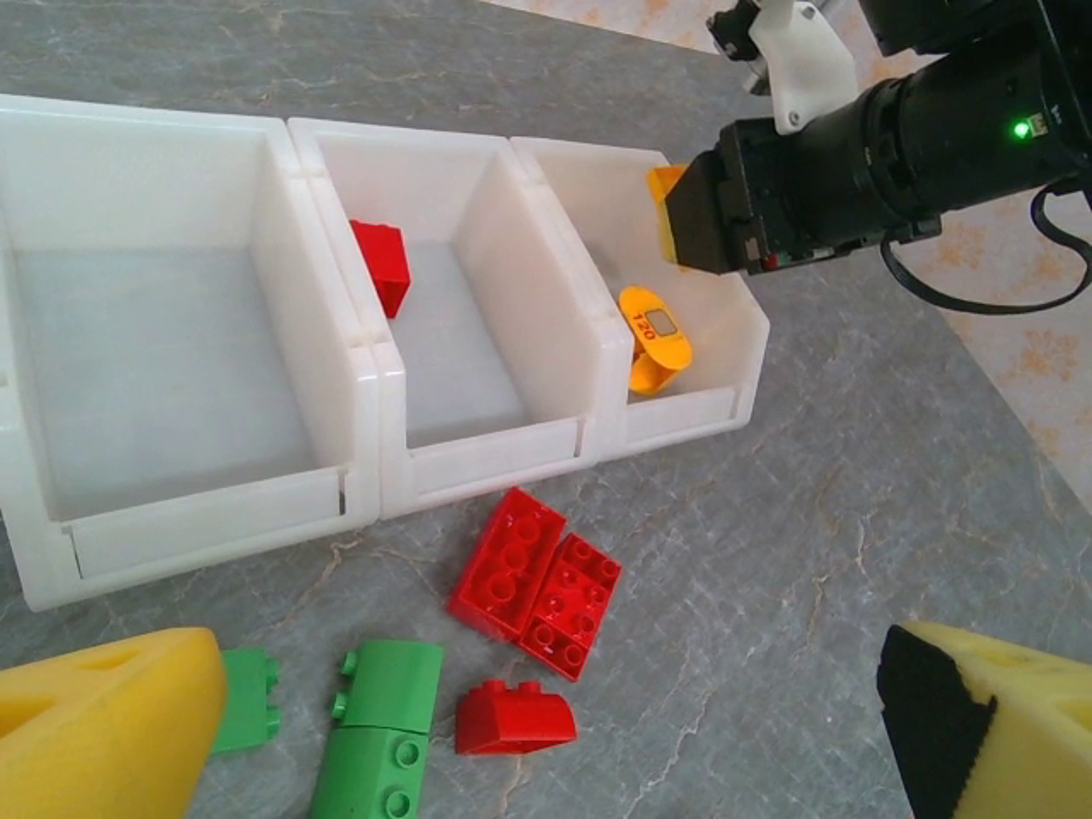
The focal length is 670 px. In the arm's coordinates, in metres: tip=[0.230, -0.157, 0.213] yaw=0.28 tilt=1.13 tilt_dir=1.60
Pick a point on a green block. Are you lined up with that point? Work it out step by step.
Green block: at (251, 720)
Going straight down, the gripper lands at: (293, 793)
Gap right in the image: about -0.022 m
Gap up in the image: about 0.017 m
Image right, in the arm's axes = (cos(yaw), sin(yaw)) = (cos(0.28), sin(0.28)) = (0.961, 0.276)
Image up, in the arm's axes = (-sin(yaw), cos(yaw)) = (-0.276, 0.961)
Move = gap right * image right + gap up * image up = -0.022 * (0.961, 0.276) + 0.017 * (-0.276, 0.961) = (-0.026, 0.010) m
Goal = tip + move = (0.230, -0.157) + (-0.026, 0.010) = (0.204, -0.147) m
Length of the move = sqrt((-0.026)^2 + 0.010^2) = 0.028 m
Lined up (within 0.02 m)? 0.028 >= 0.02, so no
